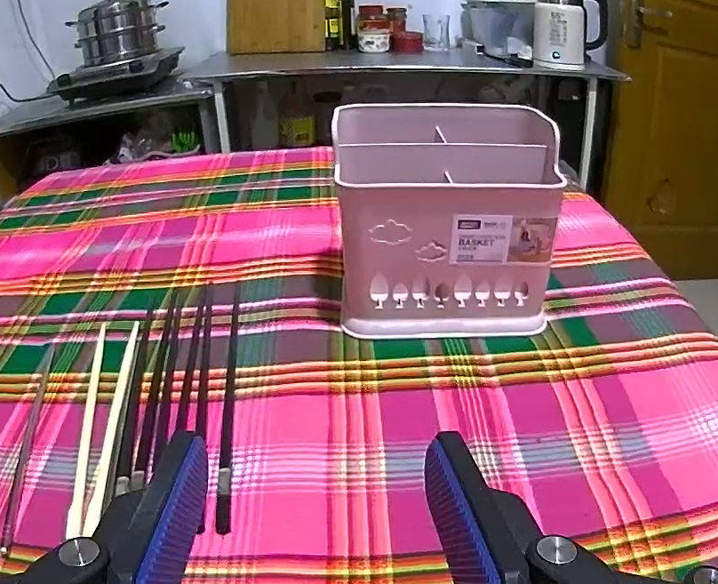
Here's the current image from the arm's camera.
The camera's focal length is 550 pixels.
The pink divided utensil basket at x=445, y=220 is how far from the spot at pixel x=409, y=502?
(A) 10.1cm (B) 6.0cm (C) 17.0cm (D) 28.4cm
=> C
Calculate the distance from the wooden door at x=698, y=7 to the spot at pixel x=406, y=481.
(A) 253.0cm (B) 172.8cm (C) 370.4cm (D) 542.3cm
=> B
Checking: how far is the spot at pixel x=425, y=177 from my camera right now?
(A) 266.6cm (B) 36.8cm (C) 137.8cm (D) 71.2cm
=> B
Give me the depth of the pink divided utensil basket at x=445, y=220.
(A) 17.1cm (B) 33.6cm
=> B
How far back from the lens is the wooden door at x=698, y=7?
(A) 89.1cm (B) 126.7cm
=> B
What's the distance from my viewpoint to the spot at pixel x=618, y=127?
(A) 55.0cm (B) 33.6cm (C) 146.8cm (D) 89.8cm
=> C
